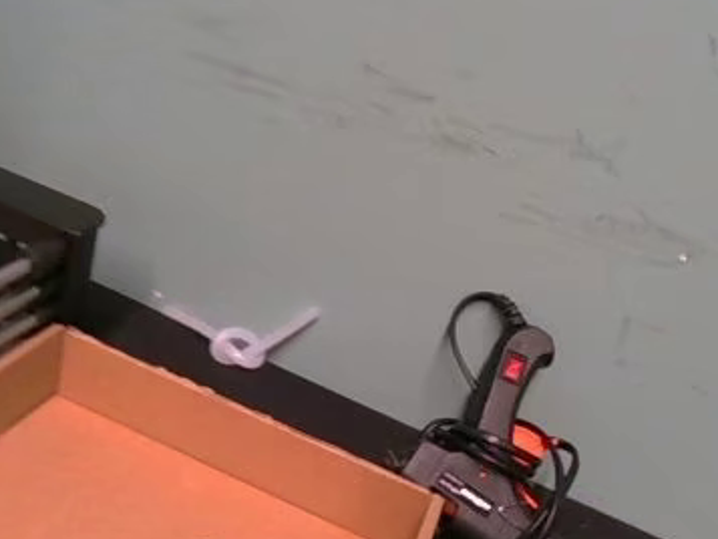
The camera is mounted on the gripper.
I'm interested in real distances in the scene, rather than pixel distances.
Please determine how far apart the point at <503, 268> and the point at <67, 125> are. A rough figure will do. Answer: Just about 11 in.
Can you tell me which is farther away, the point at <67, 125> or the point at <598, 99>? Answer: The point at <67, 125> sits farther back.
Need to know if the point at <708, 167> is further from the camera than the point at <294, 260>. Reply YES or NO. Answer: NO.
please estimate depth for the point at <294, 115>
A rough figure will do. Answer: I'd say 16 in.
